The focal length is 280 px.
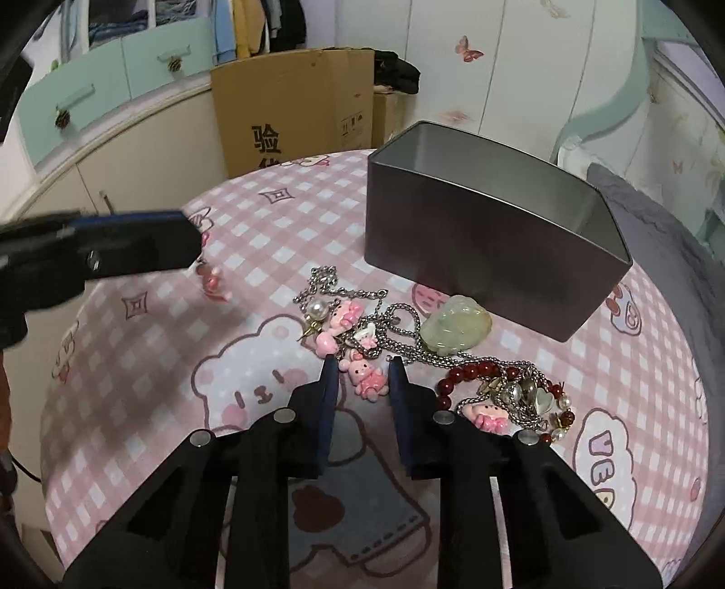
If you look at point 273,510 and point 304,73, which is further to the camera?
point 304,73

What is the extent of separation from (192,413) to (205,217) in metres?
0.16

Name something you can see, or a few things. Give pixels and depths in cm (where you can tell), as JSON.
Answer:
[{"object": "pearl bead", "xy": [316, 309], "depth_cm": 13.9}, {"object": "rectangular metal tin", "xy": [490, 236], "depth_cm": 11.8}, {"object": "silver link chain", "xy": [399, 335]}, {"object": "pale green carved stone pendant", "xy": [455, 330], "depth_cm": 13.2}]

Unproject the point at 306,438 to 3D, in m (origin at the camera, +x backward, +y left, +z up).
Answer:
(-0.071, 0.016, -0.041)

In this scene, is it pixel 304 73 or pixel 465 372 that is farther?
pixel 304 73

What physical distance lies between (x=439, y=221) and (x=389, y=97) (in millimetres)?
1033

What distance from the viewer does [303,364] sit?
0.421 feet

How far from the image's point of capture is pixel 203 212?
0.676 ft

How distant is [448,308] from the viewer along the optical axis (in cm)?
14.3

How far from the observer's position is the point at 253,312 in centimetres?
14.5

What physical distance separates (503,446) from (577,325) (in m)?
0.10

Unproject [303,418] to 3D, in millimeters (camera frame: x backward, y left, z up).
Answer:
(-79, 18, -38)

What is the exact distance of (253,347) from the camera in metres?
0.13

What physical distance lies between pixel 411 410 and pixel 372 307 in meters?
0.07

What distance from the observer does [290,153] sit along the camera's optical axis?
743 mm

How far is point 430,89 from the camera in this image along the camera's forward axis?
995 mm

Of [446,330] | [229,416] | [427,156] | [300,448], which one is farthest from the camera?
[427,156]

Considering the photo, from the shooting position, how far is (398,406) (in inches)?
3.53
